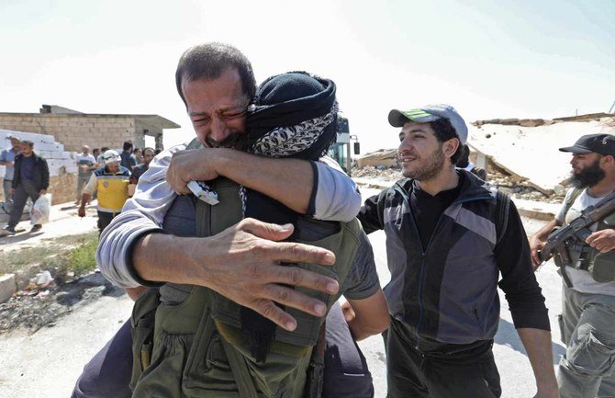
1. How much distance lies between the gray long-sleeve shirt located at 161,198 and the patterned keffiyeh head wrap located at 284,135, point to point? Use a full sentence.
The distance of the gray long-sleeve shirt located at 161,198 from the patterned keffiyeh head wrap located at 284,135 is about 31.5 cm.
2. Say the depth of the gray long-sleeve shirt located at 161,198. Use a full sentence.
From where the picture was taken, the gray long-sleeve shirt located at 161,198 is about 95.5 cm away.
